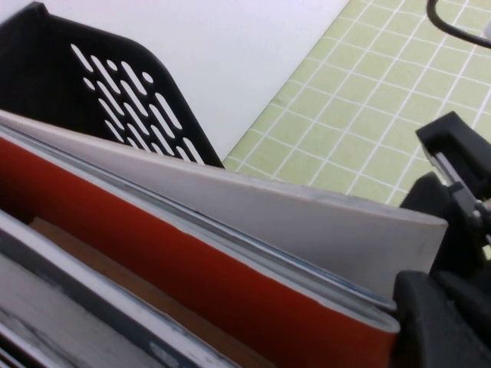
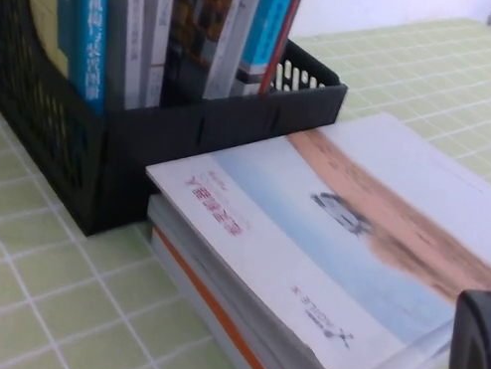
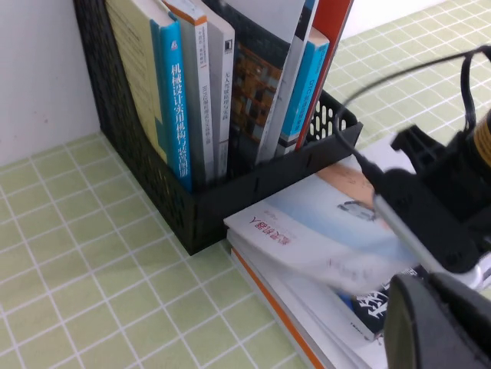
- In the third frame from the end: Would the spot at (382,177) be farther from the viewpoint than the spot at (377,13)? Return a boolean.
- false
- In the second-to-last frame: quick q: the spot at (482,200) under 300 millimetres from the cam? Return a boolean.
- false
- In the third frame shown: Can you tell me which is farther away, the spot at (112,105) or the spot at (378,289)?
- the spot at (112,105)
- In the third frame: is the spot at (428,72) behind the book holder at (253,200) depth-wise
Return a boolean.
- true
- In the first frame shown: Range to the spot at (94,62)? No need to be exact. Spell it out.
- two hundred sixty-nine millimetres
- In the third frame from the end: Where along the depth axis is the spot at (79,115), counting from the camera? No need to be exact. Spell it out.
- three hundred eighteen millimetres
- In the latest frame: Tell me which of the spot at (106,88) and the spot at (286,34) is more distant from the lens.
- the spot at (106,88)
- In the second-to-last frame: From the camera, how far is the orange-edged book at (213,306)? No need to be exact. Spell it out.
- four hundred nineteen millimetres
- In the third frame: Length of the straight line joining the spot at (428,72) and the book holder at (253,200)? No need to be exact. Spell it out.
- four hundred ninety-six millimetres
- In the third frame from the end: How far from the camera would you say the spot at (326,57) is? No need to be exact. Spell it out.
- six hundred ninety-three millimetres
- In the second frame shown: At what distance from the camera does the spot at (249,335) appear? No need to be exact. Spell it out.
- three hundred eighty-nine millimetres
